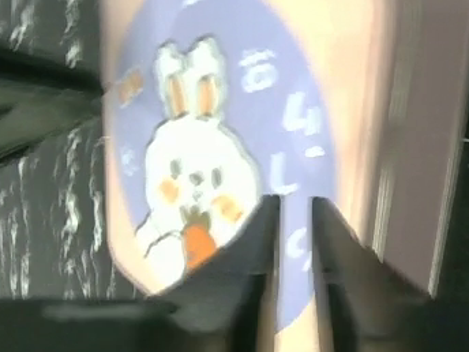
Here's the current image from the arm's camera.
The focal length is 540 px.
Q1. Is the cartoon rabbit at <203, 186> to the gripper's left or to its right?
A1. Left.

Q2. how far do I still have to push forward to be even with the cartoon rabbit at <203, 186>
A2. 0.054 m.

